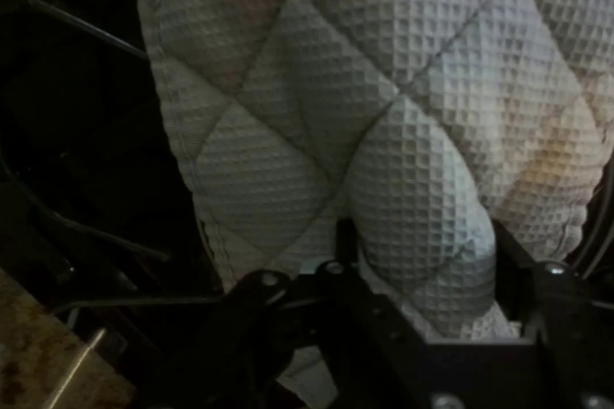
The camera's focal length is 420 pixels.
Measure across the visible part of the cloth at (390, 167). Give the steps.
Physical span ≈ 15.6 cm
Endpoints: (179, 167), (602, 167)
Span in pixels = 602 − 179 = 423 px
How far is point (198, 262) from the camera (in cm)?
26.0
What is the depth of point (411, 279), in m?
0.144
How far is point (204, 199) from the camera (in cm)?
16.5
